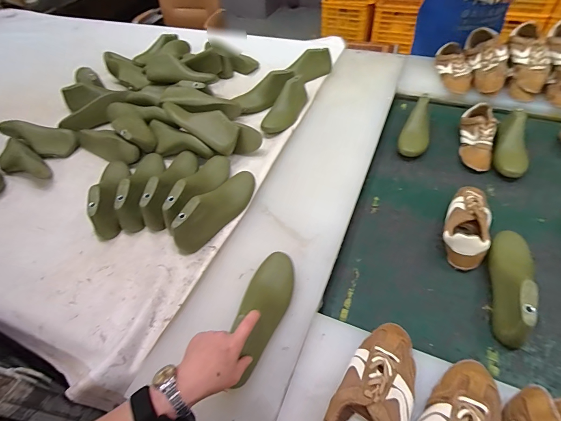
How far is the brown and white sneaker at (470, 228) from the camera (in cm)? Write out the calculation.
Edges: (468, 186), (466, 270)
Physical size across the view: about 18.8 cm
Size in the image = sqrt((468 - 466)^2 + (270 - 186)^2) = 84 px
Focal length: about 320 px
Depth = focal length * physical size / size in the image = 320 * 18.8 / 84 = 71.6 cm
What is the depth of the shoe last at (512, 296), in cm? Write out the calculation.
Edges: (510, 230), (517, 349)
Physical size across the view: about 22.5 cm
Size in the image = sqrt((517 - 510)^2 + (349 - 230)^2) = 119 px
Depth = focal length * physical size / size in the image = 320 * 22.5 / 119 = 60.5 cm
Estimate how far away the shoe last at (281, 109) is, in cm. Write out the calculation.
Edges: (301, 77), (266, 135)
Physical size across the view: about 20.4 cm
Size in the image = sqrt((301 - 266)^2 + (135 - 77)^2) = 68 px
Depth = focal length * physical size / size in the image = 320 * 20.4 / 68 = 96.0 cm
